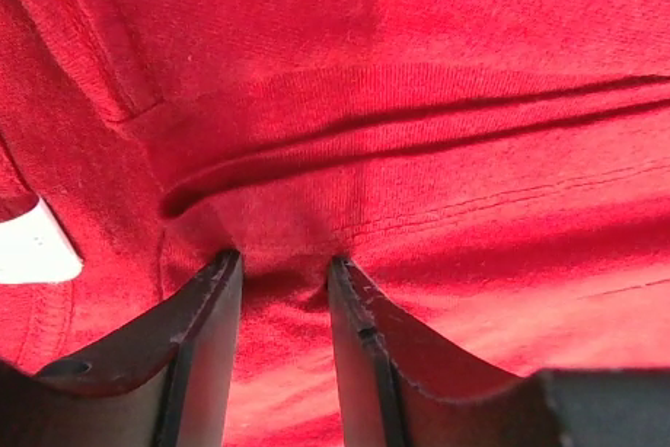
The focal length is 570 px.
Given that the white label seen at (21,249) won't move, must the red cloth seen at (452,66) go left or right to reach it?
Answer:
left
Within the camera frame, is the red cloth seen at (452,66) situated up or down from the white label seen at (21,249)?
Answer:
up
